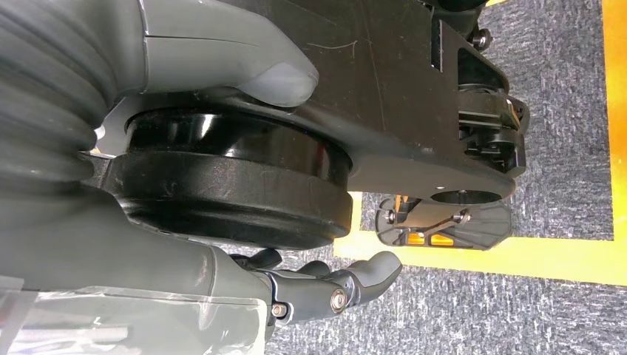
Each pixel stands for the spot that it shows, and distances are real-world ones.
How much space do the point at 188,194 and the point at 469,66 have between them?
16.2 cm

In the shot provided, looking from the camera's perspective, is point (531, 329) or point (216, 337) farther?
point (531, 329)

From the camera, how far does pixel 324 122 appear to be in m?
0.110

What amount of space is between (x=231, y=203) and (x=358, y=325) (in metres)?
0.483

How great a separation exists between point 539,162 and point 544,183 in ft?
0.090

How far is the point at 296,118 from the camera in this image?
0.344ft

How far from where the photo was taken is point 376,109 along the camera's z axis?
12.2 cm

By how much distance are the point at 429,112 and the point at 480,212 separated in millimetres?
331

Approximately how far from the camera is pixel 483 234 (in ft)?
1.363

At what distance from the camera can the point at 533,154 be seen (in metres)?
0.407

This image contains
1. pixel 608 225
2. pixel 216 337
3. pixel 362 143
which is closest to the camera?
pixel 216 337

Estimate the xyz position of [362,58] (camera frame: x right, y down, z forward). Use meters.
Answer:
(0.019, -0.047, 0.121)

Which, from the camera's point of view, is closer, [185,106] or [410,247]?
[185,106]

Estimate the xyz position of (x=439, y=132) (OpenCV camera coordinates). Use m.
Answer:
(0.056, -0.022, 0.141)

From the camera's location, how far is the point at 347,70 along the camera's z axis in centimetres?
11.7

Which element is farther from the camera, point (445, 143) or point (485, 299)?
point (485, 299)

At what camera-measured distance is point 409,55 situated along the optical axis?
0.447 ft

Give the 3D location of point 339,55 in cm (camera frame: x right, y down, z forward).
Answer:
(1.0, -4.6, 11.5)

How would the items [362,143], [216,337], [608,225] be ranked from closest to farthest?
[216,337], [362,143], [608,225]

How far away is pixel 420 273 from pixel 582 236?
198mm

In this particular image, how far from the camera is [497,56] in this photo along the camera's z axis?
1.476 ft

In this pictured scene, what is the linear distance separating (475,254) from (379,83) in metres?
0.387

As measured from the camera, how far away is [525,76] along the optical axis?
426 millimetres
